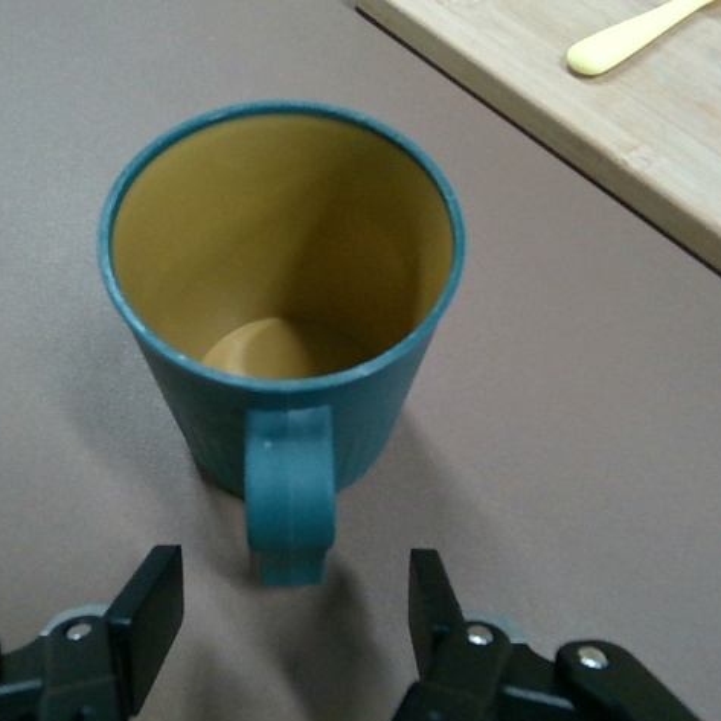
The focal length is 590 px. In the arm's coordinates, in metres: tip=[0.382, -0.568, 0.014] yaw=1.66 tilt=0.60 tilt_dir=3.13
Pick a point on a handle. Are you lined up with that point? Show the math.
Handle: at (288, 491)
Going straight down, the gripper lands at: (295, 595)
Gap right in the picture ≈ -0.002 m
Gap up in the picture ≈ 0.010 m
Picture right, in the arm's axes = (cos(yaw), sin(yaw)) = (cos(1.66), sin(1.66)) = (-0.089, 0.996)
Picture up, in the arm's axes = (-sin(yaw), cos(yaw)) = (-0.996, -0.089)
Move = gap right × picture right + gap up × picture up = -0.002 × (-0.089, 0.996) + 0.010 × (-0.996, -0.089) = (-0.010, -0.003) m
Goal = tip + move = (0.382, -0.568) + (-0.010, -0.003) = (0.372, -0.571) m
Distance to move = √((-0.010)² + (-0.003)²) = 0.010 m
Lined up (within 0.02 m)? 0.010 < 0.02, so yes
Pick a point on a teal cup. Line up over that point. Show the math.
Teal cup: at (282, 237)
Going straight down, the gripper lands at: (295, 595)
Gap right in the picture ≈ -0.007 m
Gap up in the picture ≈ 0.104 m
Picture right, in the arm's axes = (cos(yaw), sin(yaw)) = (cos(1.66), sin(1.66)) = (-0.089, 0.996)
Picture up, in the arm's axes = (-sin(yaw), cos(yaw)) = (-0.996, -0.089)
Move = gap right × picture right + gap up × picture up = -0.007 × (-0.089, 0.996) + 0.104 × (-0.996, -0.089) = (-0.103, -0.016) m
Goal = tip + move = (0.382, -0.568) + (-0.103, -0.016) = (0.279, -0.584) m
Distance to move = √((-0.103)² + (-0.016)²) = 0.104 m
Lined up to begin with (within 0.02 m)? 0.104 ≥ 0.02, so no
